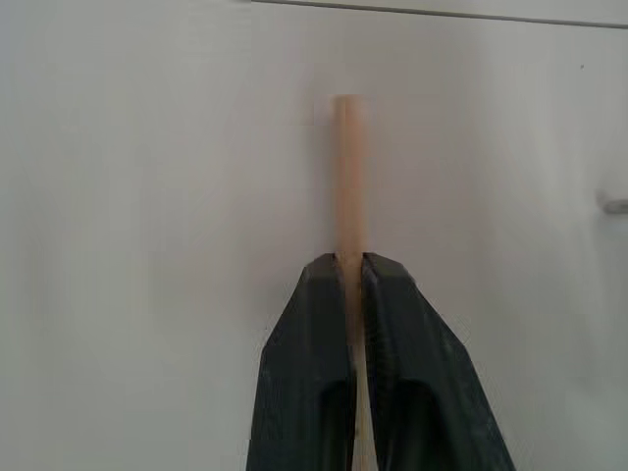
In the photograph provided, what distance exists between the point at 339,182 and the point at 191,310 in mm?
53

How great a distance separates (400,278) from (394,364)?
0.020 m

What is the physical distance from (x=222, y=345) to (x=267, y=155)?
0.175ft

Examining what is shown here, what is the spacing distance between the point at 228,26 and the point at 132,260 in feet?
0.237

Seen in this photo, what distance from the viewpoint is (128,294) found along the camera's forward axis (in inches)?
4.12

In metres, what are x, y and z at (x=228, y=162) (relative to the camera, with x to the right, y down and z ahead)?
(-0.024, -0.021, 0.108)

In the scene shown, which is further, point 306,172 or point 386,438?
point 306,172

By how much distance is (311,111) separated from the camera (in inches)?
4.31

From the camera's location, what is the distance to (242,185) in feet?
0.352

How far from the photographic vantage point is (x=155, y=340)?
104mm

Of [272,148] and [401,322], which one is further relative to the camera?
[272,148]

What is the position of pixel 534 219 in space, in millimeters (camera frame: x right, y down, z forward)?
(66, -5, 116)

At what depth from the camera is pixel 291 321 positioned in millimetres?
69

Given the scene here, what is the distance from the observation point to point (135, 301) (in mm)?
105

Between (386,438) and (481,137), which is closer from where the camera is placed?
(386,438)

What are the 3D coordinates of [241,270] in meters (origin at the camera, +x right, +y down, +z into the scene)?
(-0.019, 0.009, 0.106)

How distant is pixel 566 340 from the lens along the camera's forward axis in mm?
115

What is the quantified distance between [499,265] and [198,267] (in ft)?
0.282

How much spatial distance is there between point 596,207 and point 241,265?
0.110 meters

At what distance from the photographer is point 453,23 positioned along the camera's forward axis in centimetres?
11.7

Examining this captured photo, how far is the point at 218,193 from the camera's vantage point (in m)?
0.107
